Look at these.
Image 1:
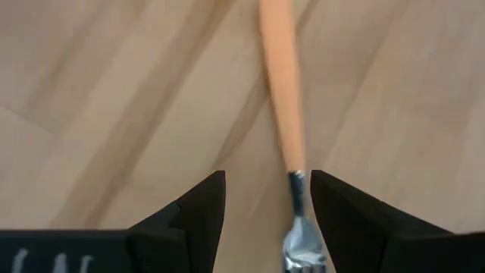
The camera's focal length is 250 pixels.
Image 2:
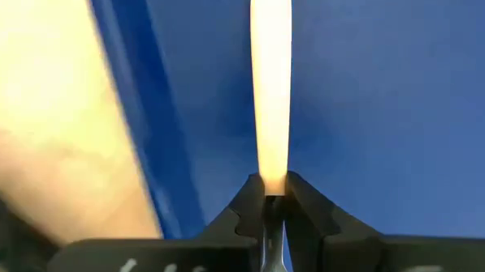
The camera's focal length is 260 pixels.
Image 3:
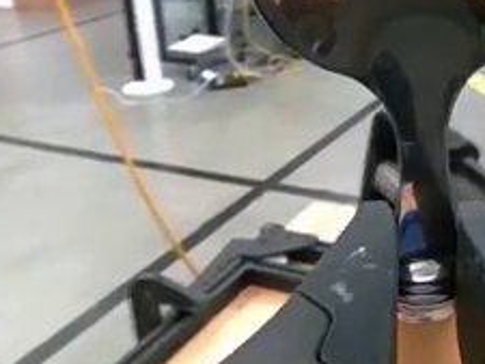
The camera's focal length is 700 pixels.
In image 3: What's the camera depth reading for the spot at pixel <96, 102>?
~421.5 cm
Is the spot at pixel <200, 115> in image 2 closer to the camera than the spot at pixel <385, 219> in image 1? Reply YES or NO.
NO
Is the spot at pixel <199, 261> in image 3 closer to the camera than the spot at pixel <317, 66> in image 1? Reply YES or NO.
NO
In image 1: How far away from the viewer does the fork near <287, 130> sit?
~13.9 cm
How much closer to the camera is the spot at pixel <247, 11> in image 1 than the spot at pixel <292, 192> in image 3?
277.8 cm
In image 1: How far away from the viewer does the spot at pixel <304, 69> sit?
~14.8 cm
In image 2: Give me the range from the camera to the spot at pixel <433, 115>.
~15.0 cm
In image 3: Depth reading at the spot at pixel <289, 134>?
~353.4 cm
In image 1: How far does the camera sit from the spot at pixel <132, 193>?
~14.0 cm
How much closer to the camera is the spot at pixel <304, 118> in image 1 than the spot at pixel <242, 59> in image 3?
453.1 cm
